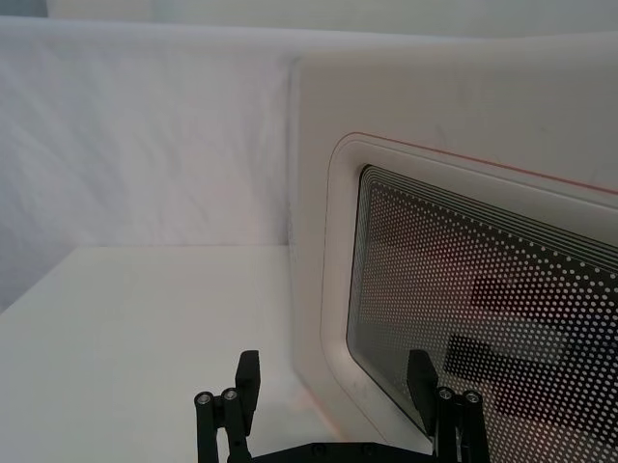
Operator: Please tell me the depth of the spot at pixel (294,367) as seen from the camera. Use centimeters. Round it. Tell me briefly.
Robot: About 34 cm from the camera.
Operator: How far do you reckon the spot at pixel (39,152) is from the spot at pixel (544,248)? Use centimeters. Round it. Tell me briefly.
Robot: It comes to 58 cm.
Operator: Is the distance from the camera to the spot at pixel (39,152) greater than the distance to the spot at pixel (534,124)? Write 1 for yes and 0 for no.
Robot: 1
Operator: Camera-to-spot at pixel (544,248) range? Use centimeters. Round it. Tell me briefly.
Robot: 13 cm from the camera.
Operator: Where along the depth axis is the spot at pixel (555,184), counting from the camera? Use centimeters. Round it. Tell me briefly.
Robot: Maybe 12 cm.
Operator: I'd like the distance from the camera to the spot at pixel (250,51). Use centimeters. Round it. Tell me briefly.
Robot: Maybe 47 cm.
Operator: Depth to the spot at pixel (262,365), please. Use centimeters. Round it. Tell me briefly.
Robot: It's roughly 34 cm from the lens.
